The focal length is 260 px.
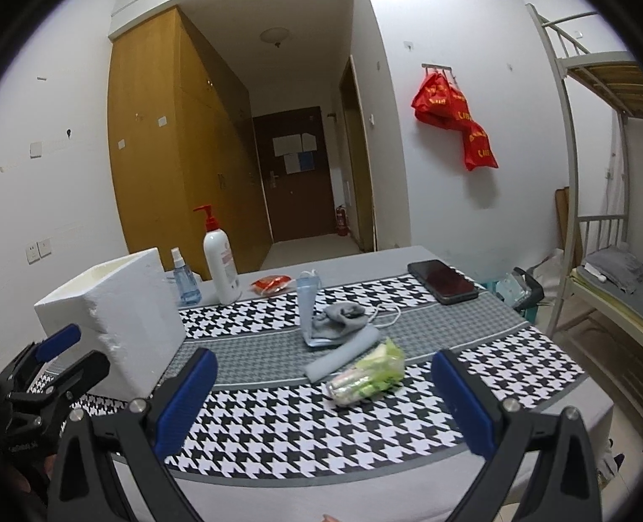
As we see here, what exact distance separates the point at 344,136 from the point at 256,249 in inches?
67.98

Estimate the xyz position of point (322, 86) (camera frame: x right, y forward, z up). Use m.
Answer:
(0.007, 3.336, 2.727)

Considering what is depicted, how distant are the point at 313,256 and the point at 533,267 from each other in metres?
2.413

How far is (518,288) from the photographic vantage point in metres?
1.265

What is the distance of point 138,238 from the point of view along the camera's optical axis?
1.438 m

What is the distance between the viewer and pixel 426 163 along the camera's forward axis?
1.282 m

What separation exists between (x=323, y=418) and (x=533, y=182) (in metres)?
2.008

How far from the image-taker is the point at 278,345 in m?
0.343

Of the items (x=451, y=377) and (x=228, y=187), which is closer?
(x=451, y=377)

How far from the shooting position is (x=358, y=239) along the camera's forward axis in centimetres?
314.6

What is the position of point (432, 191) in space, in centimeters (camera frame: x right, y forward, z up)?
(62.7, 133.4, 40.2)

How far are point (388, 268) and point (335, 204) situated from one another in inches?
139.40

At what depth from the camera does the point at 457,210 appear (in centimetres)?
137.0

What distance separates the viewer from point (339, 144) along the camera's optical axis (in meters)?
3.339

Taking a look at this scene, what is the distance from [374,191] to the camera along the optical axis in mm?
2044

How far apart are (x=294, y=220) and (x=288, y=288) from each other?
11.773ft

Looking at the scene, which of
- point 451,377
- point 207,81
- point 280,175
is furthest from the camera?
point 280,175

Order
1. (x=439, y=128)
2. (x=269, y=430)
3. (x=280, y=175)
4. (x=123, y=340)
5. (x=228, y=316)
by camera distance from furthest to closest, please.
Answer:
(x=280, y=175)
(x=439, y=128)
(x=228, y=316)
(x=123, y=340)
(x=269, y=430)

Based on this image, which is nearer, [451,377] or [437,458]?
[451,377]

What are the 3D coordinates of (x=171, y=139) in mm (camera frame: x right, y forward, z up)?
(-914, 1257, 763)

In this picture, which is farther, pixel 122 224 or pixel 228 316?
pixel 122 224

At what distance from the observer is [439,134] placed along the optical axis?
48.28 inches

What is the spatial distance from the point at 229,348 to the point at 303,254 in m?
2.993
